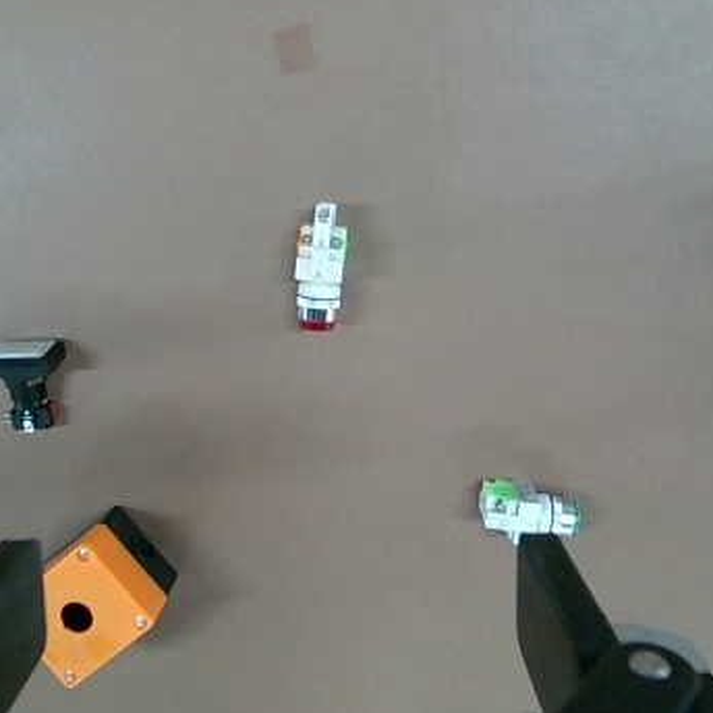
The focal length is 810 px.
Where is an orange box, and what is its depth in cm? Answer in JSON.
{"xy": [104, 595], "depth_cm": 51.6}
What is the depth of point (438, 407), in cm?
55.1
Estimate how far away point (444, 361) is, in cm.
54.7
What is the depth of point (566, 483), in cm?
55.1
